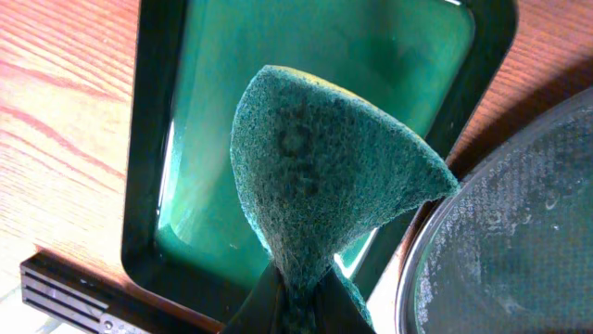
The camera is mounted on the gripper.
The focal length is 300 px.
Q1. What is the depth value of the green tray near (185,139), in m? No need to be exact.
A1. Approximately 0.23 m.

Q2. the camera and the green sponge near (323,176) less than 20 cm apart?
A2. Yes.

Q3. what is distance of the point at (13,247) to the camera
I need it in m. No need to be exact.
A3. Approximately 0.33 m.

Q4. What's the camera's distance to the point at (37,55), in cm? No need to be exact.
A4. Approximately 24 cm.

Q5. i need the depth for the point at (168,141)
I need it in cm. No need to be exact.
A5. Approximately 23 cm.

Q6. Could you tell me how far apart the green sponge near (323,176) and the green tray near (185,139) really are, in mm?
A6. Approximately 183 mm.

